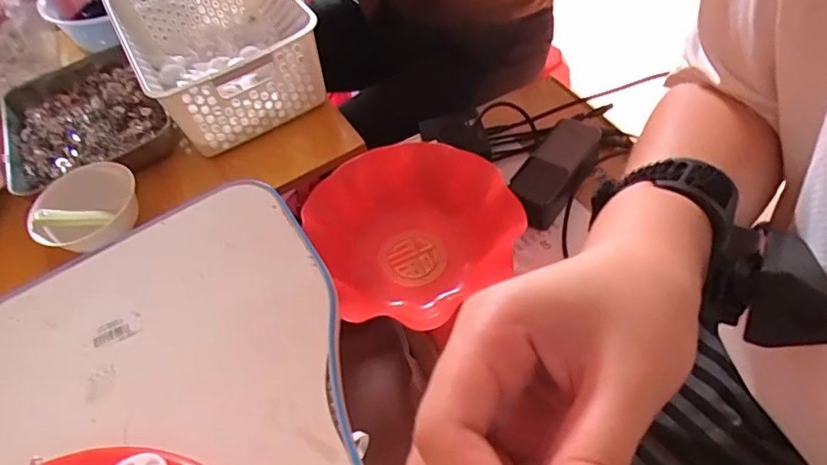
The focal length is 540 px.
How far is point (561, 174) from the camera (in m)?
0.60
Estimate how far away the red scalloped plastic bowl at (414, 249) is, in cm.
57.7
